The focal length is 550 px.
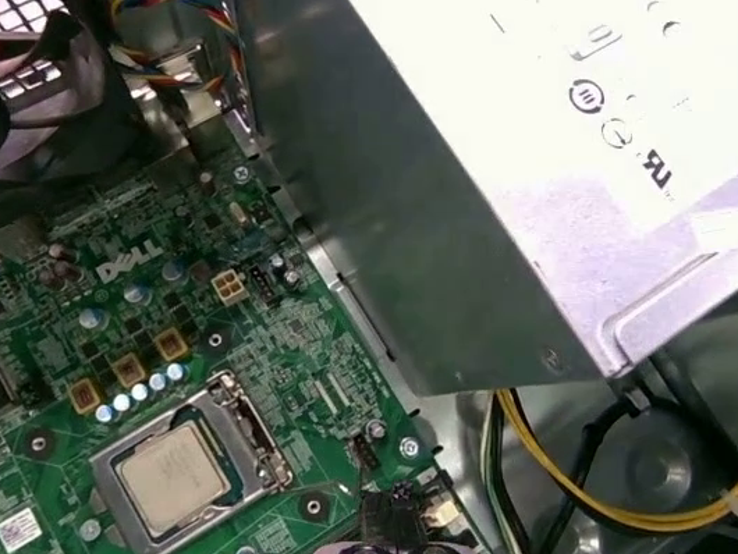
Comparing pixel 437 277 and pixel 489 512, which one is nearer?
pixel 437 277

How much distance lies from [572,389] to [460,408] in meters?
0.052

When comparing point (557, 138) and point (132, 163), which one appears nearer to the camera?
point (557, 138)

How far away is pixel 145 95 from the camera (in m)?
0.200

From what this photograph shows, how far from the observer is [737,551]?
0.665ft

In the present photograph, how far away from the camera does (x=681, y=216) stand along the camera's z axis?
3.68 inches

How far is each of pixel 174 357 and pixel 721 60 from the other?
188mm

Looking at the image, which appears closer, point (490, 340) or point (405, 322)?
point (490, 340)

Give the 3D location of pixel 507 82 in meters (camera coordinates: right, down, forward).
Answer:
(0.024, -0.033, 0.096)

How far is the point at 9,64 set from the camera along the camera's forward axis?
137 mm

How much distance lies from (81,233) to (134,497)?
10.7cm

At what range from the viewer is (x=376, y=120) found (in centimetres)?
11.4

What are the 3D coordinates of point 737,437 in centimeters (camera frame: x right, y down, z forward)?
(15.0, 6.5, 22.2)

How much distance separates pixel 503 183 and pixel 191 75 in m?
0.161

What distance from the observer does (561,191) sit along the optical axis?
92 millimetres

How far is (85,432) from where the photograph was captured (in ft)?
0.672

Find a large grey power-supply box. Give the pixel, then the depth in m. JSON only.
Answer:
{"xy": [567, 151], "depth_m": 0.094}

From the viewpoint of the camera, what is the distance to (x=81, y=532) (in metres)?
0.194
